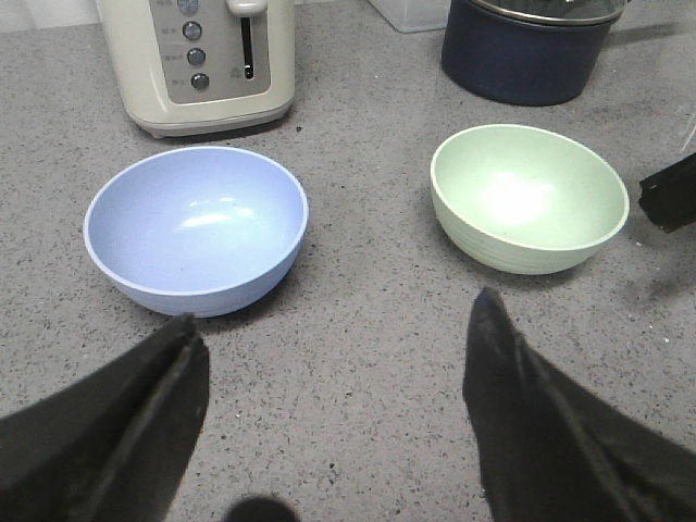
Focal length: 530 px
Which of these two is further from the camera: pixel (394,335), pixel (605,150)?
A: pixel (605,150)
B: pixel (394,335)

A

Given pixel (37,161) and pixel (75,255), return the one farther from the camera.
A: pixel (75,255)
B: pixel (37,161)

B

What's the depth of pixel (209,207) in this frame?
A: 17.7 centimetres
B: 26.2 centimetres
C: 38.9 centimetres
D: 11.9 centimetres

C

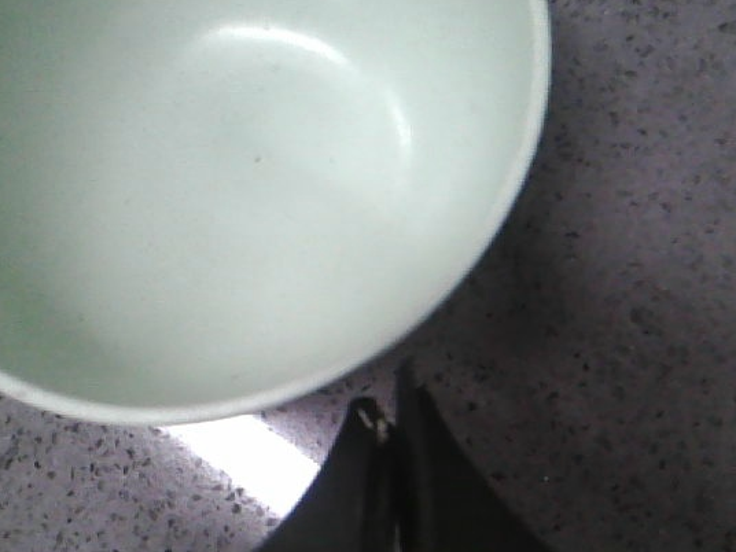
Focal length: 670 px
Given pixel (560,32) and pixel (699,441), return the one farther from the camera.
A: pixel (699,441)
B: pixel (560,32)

B

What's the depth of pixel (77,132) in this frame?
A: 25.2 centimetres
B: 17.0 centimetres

B

